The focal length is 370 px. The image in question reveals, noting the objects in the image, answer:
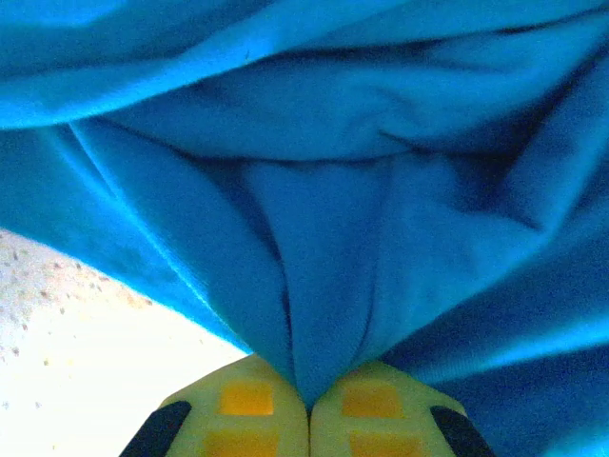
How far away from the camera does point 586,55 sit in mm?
93

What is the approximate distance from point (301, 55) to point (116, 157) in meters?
0.06

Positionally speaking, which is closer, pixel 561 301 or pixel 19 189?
pixel 561 301

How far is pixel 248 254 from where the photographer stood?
9.2 centimetres

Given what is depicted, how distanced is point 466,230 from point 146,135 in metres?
0.09

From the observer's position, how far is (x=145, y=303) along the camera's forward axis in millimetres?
132

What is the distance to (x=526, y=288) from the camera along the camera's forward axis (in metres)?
0.10

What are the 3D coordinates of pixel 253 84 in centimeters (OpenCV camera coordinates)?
(-1.3, -3.8, 9.8)

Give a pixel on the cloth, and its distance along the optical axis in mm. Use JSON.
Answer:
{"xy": [324, 238], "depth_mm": 96}

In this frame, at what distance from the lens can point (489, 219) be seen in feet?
0.32

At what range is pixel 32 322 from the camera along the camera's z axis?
129mm

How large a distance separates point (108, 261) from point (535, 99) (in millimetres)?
137

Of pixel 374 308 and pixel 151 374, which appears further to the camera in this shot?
pixel 151 374

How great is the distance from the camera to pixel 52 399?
13.3cm

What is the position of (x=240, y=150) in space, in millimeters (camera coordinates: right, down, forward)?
(-18, -21, 103)

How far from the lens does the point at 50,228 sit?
121mm

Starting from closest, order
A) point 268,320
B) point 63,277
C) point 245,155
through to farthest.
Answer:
1. point 268,320
2. point 245,155
3. point 63,277

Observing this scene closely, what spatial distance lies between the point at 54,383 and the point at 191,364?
0.05 meters
